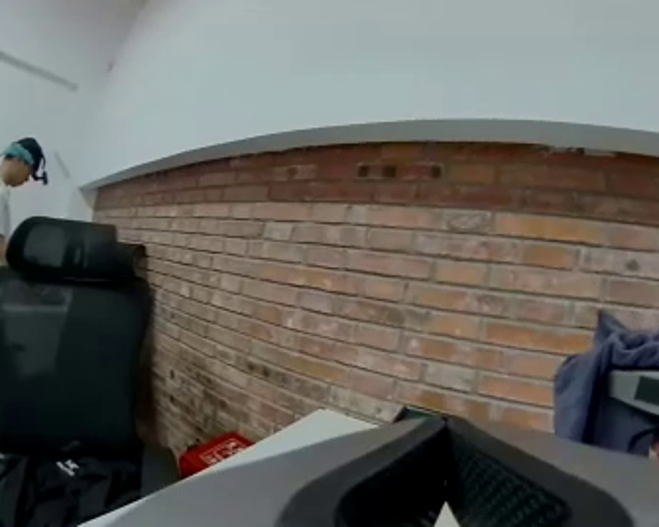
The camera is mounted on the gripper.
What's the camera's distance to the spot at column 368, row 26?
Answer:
636 millimetres
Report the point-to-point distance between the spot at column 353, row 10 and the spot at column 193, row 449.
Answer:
1332 millimetres
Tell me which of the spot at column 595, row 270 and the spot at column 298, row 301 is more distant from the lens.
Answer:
the spot at column 298, row 301
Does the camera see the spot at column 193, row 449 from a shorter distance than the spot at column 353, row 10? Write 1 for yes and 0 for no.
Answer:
0
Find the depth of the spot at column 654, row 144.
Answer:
299 millimetres
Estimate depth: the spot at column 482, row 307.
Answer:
556 millimetres
